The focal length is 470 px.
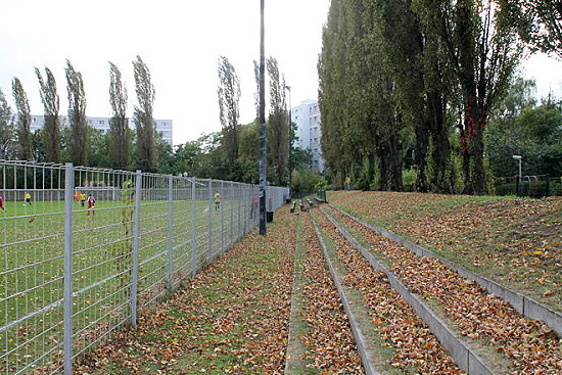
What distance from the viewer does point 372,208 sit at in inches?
723

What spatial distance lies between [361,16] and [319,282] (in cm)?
2355

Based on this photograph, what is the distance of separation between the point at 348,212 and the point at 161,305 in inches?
561

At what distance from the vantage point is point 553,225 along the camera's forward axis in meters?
6.58

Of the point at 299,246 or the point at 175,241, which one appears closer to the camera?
the point at 175,241

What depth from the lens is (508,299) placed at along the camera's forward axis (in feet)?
14.8

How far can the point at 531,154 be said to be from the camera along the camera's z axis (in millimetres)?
37577

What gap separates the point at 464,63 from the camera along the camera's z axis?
1539 centimetres

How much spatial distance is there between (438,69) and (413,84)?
2.08 metres

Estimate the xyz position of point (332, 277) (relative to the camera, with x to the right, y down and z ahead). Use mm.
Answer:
(978, 1702, 8846)

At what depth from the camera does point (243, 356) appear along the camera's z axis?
4943mm

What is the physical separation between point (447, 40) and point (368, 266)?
10201 mm

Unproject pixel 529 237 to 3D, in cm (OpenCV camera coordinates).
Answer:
(342, 69, 639)

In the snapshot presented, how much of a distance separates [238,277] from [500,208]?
5.39 m

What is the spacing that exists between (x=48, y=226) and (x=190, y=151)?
74.8 meters

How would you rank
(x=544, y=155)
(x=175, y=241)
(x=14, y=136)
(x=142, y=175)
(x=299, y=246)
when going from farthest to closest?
(x=14, y=136)
(x=544, y=155)
(x=299, y=246)
(x=175, y=241)
(x=142, y=175)

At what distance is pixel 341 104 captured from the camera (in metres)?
36.3

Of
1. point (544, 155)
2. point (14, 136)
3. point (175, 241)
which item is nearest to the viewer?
point (175, 241)

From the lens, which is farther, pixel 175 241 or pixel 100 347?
pixel 175 241

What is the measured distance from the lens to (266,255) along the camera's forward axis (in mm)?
12300

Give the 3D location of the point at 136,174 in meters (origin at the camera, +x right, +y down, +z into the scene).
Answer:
(-1.74, -0.16, 5.69)

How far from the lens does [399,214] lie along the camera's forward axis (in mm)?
13865

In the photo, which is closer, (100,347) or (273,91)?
(100,347)
